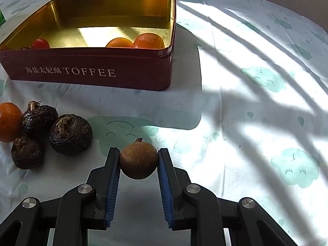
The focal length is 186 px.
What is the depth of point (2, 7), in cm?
52.4
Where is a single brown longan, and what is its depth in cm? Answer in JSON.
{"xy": [138, 163], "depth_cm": 10.5}
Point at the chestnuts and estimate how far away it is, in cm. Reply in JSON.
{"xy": [69, 133], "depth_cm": 14.2}
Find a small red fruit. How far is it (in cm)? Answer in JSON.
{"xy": [39, 43], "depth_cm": 22.7}
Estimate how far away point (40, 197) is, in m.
0.128
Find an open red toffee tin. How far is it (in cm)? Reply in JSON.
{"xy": [91, 73], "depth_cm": 19.0}
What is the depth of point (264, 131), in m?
0.154
